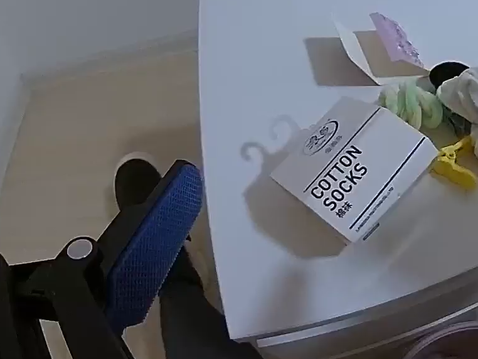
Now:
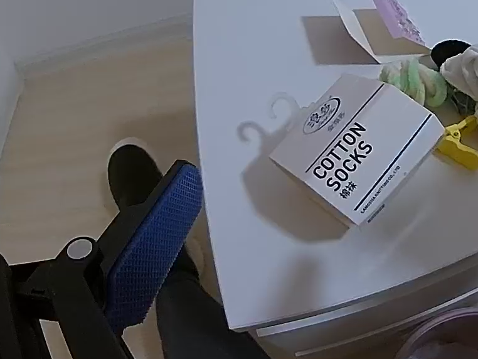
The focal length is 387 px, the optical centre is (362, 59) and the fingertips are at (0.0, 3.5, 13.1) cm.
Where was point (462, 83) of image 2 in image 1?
[457, 105]
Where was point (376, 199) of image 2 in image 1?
[371, 218]
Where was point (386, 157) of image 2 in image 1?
[380, 178]
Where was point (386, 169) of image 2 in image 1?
[380, 190]
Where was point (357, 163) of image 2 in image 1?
[353, 184]
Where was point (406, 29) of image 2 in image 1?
[405, 51]
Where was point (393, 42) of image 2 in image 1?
[392, 65]
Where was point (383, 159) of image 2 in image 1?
[377, 180]
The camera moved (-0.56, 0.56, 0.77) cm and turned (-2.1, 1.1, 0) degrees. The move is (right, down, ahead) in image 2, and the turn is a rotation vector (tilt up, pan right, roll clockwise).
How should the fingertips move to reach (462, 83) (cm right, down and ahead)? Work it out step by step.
Match in image 1: (457, 105)
Lens distortion: small
Corrected for the turn = (457, 105) rotated by (2.1, -1.1, 0) degrees = (449, 90)
Parallax in x = 449 - 462 = -13 px
Pixels from centre = 449 - 362 = 87 px
Depth = (focal length · move right - pixels from centre · move ahead) / parallax = (387 · (-0.56) - 87 · 0.77) / (-13) = (-216.72 - 66.99) / (-13) = -283.71 / (-13) = 21.8 cm
Right of the camera ≈ 5.8 cm
Down from the camera ≈ 1.4 cm
From the fingertips = (right, down, depth) - fingertips = (5.8, 1.4, 21.8) - (0.0, 3.5, 13.1) = (5.8, -2.1, 8.7) cm
Would closing now pinch that exact spot? no
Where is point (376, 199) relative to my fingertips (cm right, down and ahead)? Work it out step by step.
Match in image 1: (371, 218)
Lens distortion: noticeable, but triangulation still works here
Corrected for the turn = (371, 218) rotated by (2.1, -1.1, 0) degrees = (363, 202)
Parallax in x = 363 - 376 = -13 px
Pixels from centre = 363 - 362 = 1 px
Depth = (focal length · move right - pixels from centre · move ahead) / parallax = (387 · (-0.56) - 1 · 0.77) / (-13) = (-216.72 - 0.77) / (-13) = -217.49 / (-13) = 16.7 cm
Right of the camera ≈ 0.7 cm
Down from the camera ≈ 6.4 cm
From the fingertips = (right, down, depth) - fingertips = (0.7, 6.4, 16.7) - (0.0, 3.5, 13.1) = (0.7, 2.9, 3.6) cm
Would closing now pinch that exact spot? no
